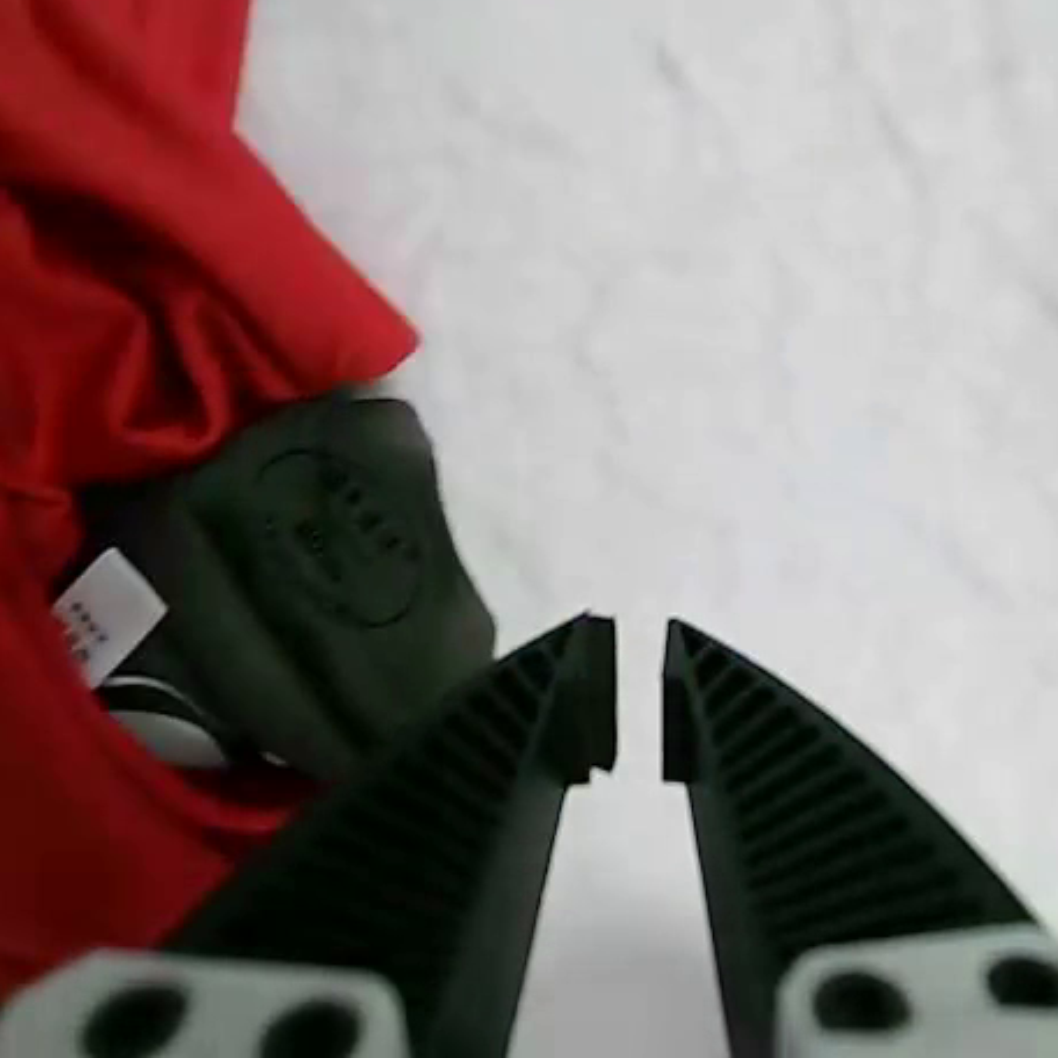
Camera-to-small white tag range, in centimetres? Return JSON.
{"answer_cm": 17}
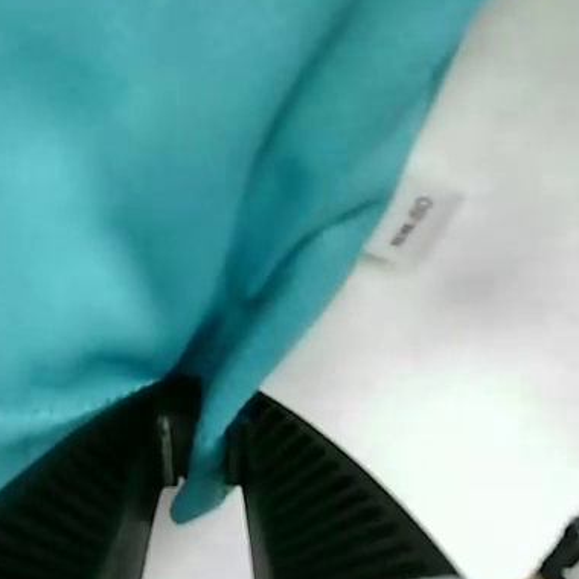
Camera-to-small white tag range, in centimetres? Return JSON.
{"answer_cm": 10}
